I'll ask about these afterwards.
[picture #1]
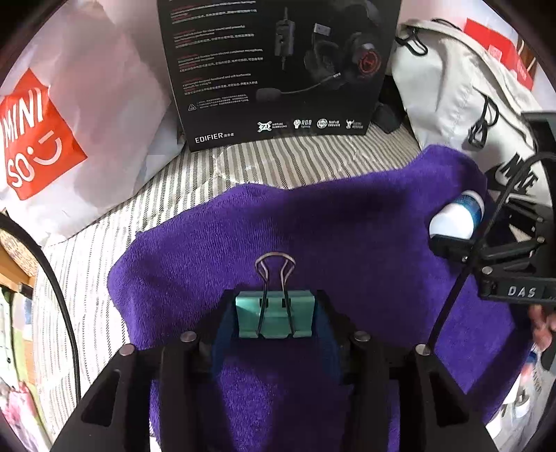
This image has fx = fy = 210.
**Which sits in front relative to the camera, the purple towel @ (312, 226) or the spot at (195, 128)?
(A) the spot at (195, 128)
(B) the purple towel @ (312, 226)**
B

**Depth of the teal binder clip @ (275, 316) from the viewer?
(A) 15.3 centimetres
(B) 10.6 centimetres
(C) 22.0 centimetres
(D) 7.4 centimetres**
B

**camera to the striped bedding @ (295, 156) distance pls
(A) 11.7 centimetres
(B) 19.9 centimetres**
B

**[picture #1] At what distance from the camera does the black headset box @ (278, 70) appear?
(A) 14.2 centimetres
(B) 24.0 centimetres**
A

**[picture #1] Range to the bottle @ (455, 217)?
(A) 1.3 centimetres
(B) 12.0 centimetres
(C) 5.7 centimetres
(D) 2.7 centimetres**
B

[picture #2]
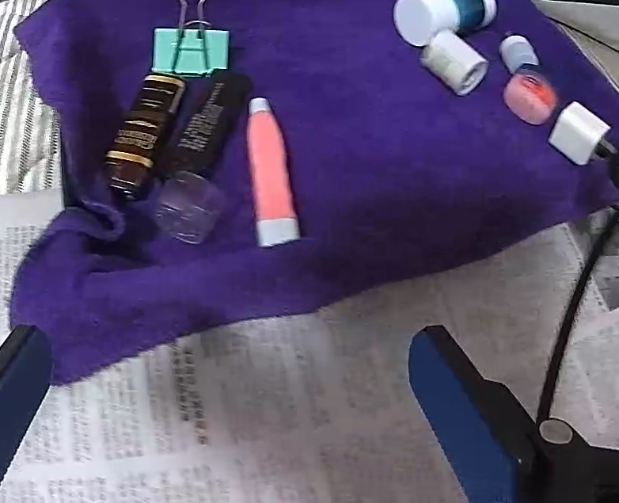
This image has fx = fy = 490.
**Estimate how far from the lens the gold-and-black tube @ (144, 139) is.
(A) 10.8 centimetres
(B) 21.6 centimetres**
B

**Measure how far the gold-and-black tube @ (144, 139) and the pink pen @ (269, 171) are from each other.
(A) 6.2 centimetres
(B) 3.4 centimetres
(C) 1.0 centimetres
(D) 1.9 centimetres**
A

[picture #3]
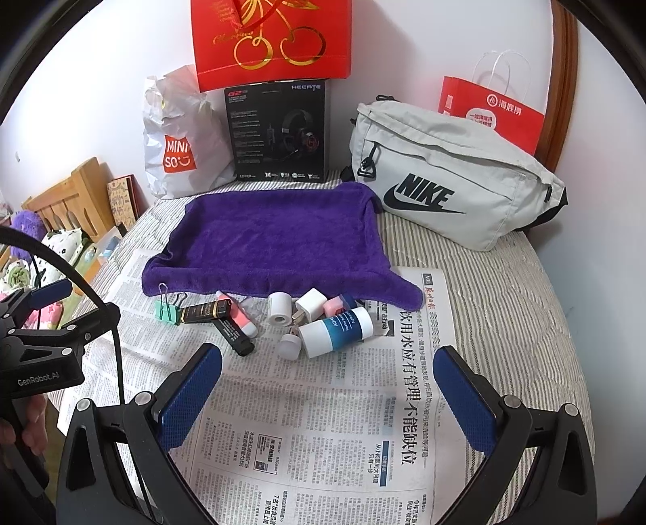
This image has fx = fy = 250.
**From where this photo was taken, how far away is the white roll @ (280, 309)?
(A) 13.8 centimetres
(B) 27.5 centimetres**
B

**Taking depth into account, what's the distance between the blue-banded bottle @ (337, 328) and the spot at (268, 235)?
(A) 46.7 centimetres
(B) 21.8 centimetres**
B

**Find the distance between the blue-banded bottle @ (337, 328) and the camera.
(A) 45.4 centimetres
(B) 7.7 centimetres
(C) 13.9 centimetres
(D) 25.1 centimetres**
D

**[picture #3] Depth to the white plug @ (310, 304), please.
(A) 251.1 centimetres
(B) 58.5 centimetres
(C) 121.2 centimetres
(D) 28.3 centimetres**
D

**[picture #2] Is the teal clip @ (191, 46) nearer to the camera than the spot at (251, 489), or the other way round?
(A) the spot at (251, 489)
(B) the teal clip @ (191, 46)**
A

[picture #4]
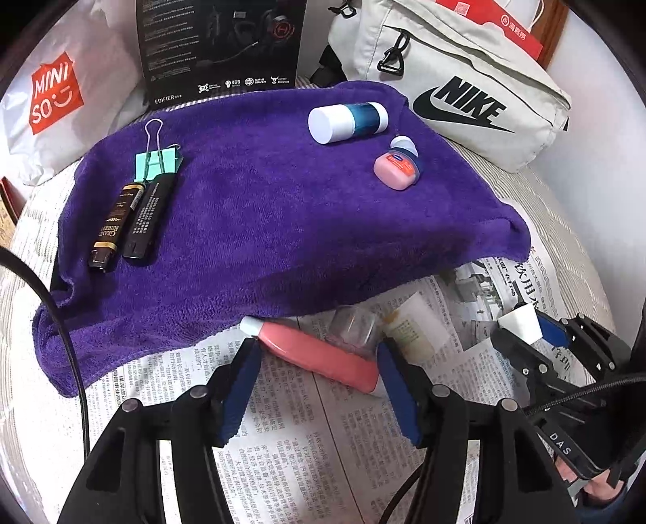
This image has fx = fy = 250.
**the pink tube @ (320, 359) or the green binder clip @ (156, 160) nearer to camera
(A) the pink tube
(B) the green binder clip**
A

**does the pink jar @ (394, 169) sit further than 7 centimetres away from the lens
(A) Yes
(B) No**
A

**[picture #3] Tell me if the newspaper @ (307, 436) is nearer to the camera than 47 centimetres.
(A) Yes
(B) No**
A

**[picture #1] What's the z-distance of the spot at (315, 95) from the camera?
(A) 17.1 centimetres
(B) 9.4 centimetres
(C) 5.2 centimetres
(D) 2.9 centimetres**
A

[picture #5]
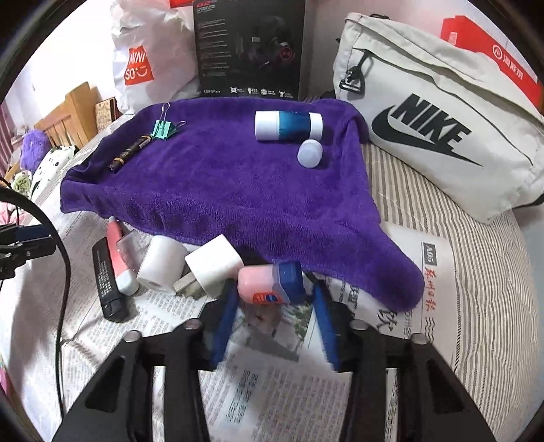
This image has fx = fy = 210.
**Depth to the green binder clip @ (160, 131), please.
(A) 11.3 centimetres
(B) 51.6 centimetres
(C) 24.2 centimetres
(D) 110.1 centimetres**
C

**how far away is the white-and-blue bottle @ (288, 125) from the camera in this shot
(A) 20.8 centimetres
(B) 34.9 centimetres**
A

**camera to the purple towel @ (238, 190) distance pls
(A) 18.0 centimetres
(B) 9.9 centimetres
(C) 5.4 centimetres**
A

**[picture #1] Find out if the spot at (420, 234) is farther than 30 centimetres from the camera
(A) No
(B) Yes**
A

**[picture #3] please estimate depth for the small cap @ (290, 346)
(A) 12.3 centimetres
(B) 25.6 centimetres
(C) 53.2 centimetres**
B

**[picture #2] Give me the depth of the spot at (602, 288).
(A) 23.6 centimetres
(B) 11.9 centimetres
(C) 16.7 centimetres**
A

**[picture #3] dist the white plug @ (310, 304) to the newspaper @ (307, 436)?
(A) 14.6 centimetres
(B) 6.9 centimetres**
A

